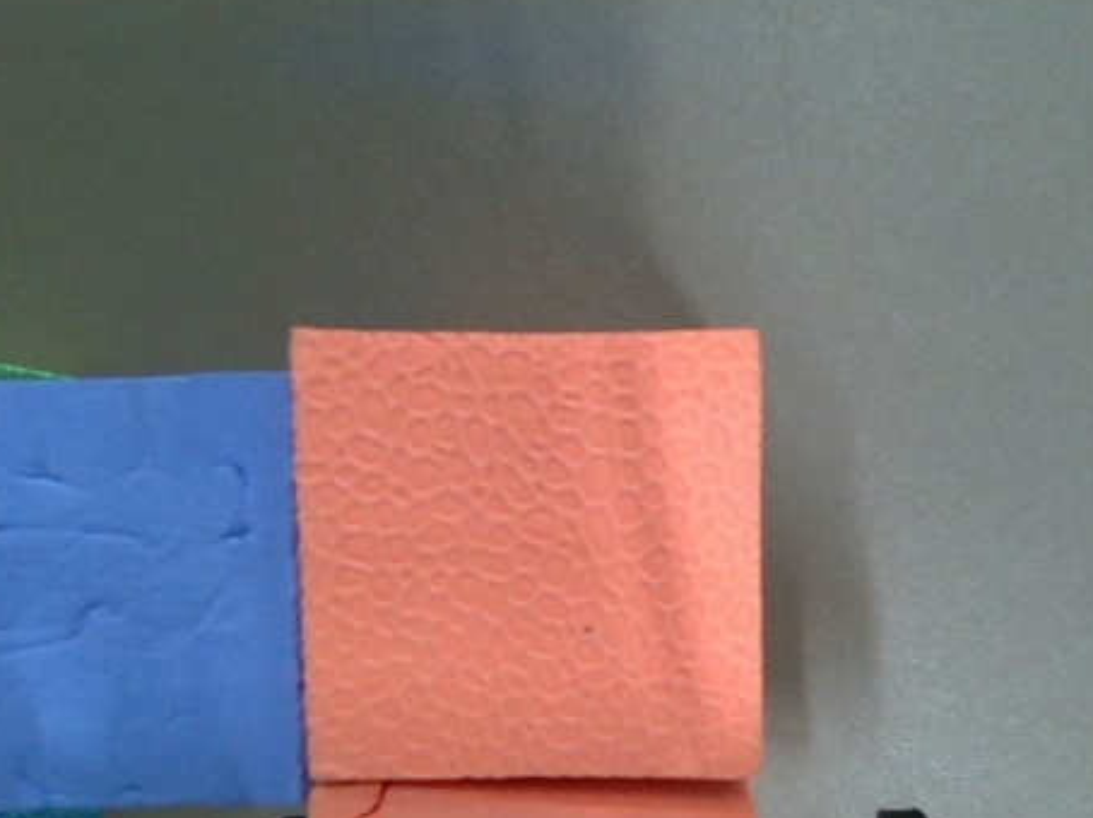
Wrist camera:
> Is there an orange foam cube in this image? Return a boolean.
true
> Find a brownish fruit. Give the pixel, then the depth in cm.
can't see any brownish fruit
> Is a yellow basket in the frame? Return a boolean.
false
